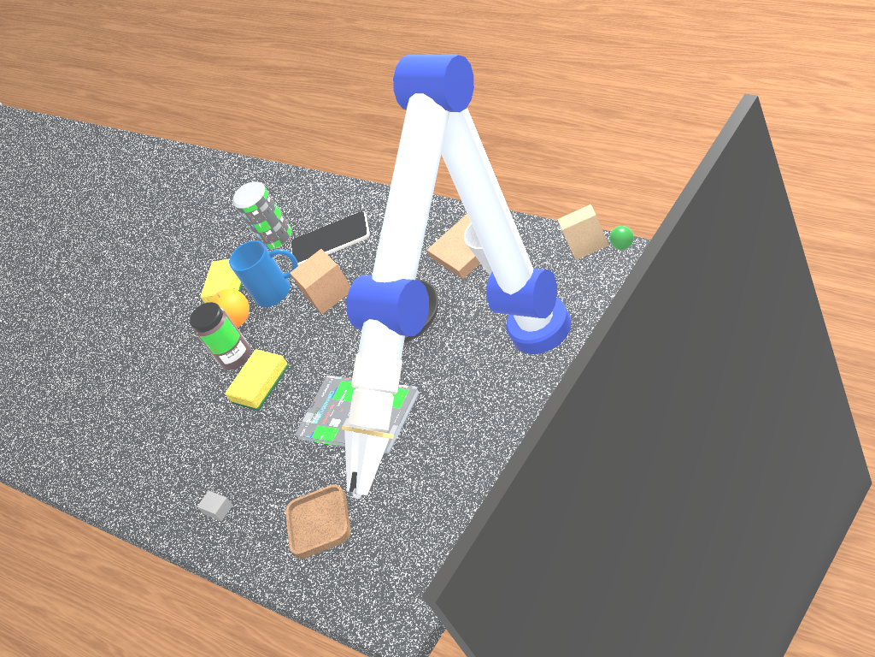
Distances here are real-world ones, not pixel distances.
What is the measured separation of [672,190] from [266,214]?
1.064 metres

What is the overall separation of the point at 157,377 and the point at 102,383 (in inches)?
4.79

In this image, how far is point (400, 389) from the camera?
237.3cm

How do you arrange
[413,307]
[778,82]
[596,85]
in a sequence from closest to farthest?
[413,307] → [778,82] → [596,85]

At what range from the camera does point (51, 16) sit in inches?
196.39

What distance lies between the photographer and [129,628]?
309.4 centimetres

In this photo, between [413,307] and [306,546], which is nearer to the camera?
[413,307]

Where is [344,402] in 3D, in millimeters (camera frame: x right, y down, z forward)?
(-152, 121, 2402)

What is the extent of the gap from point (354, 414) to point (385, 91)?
2.146 m

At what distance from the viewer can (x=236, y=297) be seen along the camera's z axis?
8.553 ft

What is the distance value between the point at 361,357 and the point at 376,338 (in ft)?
0.106

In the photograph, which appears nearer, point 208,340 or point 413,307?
point 413,307

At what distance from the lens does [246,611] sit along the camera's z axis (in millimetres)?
3004

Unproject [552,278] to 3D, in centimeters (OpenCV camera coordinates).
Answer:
(17.9, -7.8, 227.9)

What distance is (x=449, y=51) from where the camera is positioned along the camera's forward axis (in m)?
3.988

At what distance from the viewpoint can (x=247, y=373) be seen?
8.236 feet

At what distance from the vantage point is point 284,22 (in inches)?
173.28
